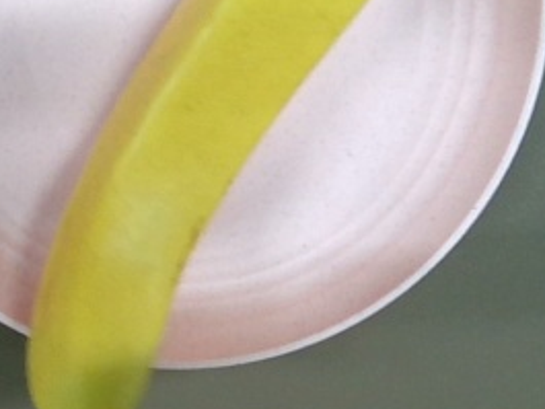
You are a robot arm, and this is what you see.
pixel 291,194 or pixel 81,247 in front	Pixel 81,247
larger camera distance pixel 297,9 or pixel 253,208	Pixel 253,208
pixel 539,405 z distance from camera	297 mm
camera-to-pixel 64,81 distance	226 mm
